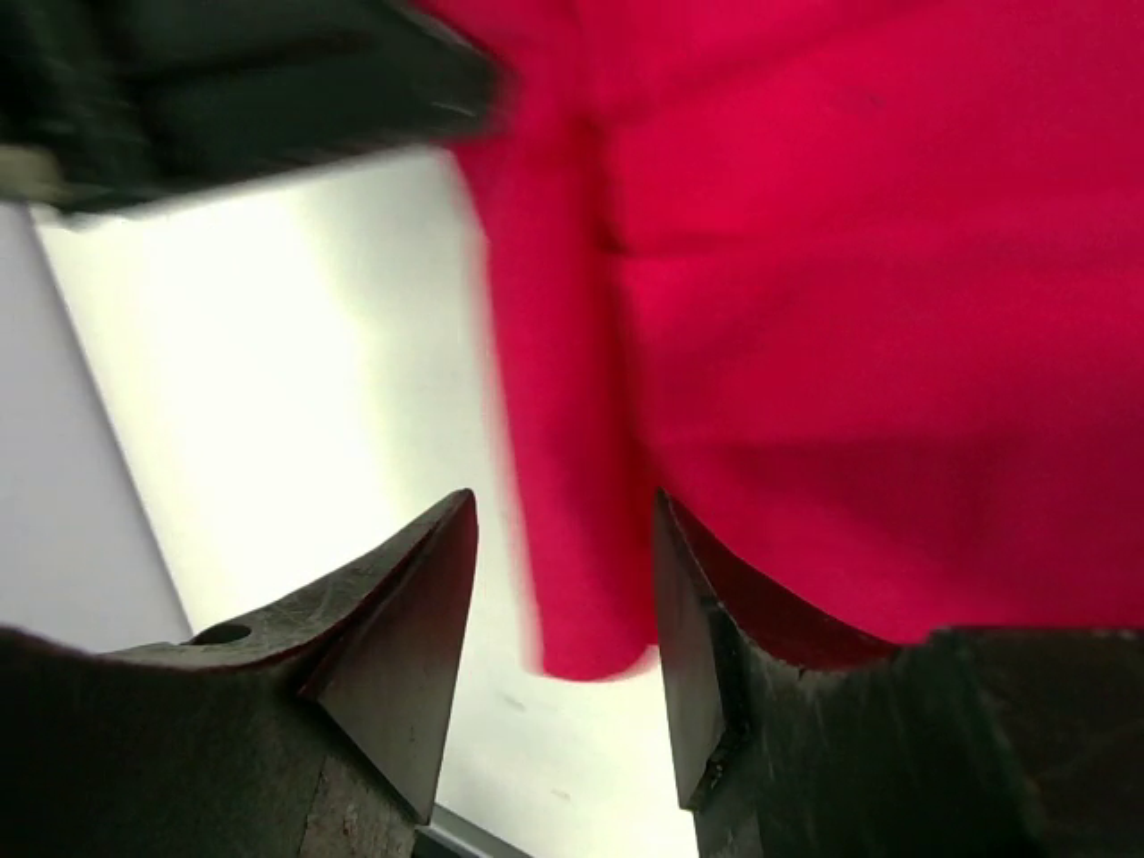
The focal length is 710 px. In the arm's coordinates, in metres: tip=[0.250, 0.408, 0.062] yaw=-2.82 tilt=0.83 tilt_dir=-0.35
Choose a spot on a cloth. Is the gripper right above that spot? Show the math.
Cloth: at (815, 245)
Where the gripper would land: (657, 459)
Offset right in the picture ≈ 0.030 m
Offset up in the picture ≈ 0.053 m
Picture right, in the arm's axes = (cos(yaw), sin(yaw)) = (cos(-2.82), sin(-2.82)) = (-0.949, -0.316)
Picture up, in the arm's axes = (-sin(yaw), cos(yaw)) = (0.316, -0.949)
Move = offset right * picture right + offset up * picture up = 0.030 * (-0.949, -0.316) + 0.053 * (0.316, -0.949) = (-0.012, -0.060) m
Target = tip + move = (0.250, 0.408) + (-0.012, -0.060) = (0.238, 0.348) m
Length of the move = sqrt((-0.012)^2 + (-0.060)^2) = 0.061 m
Lined up (within 0.02 m)? 0.061 >= 0.02, so no
